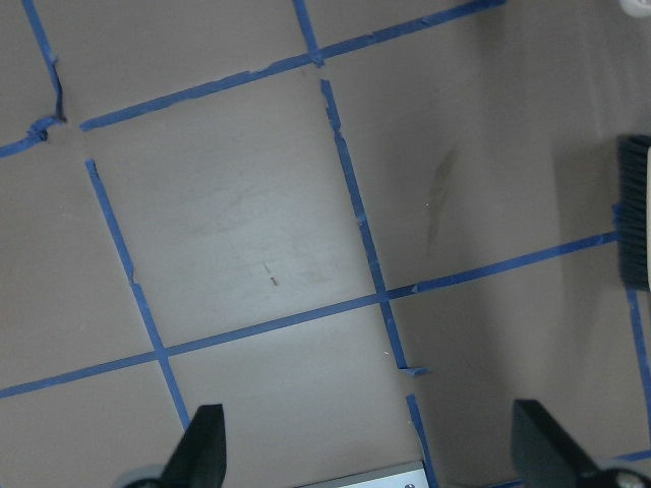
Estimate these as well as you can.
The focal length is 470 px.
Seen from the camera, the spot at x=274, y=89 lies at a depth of 44.2 cm.
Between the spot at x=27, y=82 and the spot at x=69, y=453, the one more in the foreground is the spot at x=27, y=82.
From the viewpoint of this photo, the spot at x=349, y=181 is 45.7 cm away.
